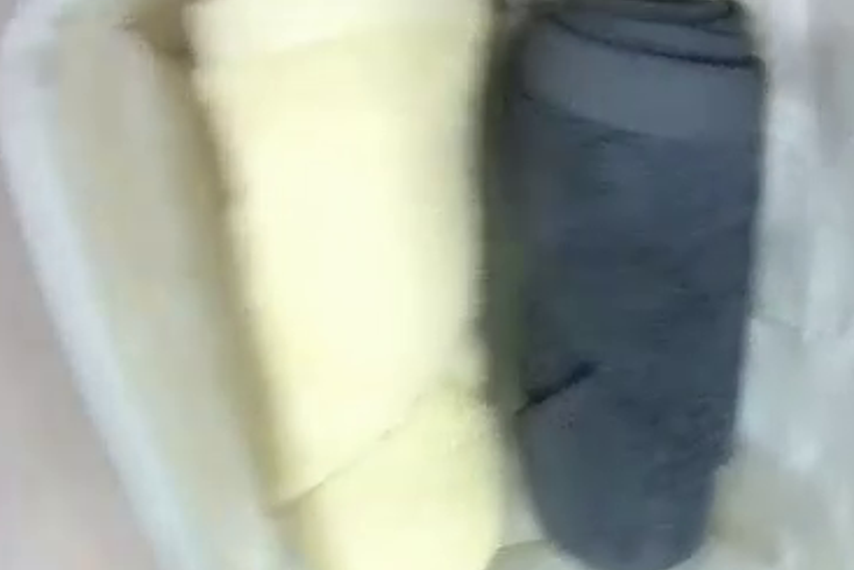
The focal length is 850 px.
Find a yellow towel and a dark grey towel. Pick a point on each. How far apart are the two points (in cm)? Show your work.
Yellow towel: pixel (336, 66), depth ≈ 19.6 cm
Dark grey towel: pixel (631, 117), depth ≈ 21.3 cm
Difference in the image plane ≈ 7.6 cm
Depth difference = 21.3 - 19.6 = 1.7 cm
Distance = √(difference in the image plane² + depth difference²) = √(7.6² + 1.7²) = 7.8 cm
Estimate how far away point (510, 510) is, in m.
0.342
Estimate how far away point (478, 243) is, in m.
0.247
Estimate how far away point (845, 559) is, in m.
0.297
